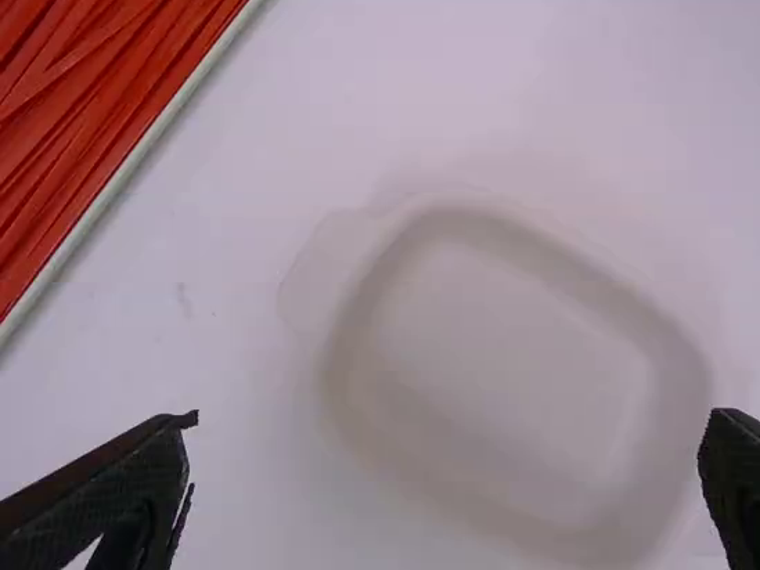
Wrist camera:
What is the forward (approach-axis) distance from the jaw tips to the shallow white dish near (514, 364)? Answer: The shallow white dish near (514, 364) is 16.1 cm ahead.
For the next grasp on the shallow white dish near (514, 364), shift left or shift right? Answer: Should be right.
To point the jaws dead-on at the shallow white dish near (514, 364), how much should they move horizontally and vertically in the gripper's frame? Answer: The in-plane displacement from the gripper axis to the shallow white dish near (514, 364) amounts to 3.5 cm right and 11.0 cm down.
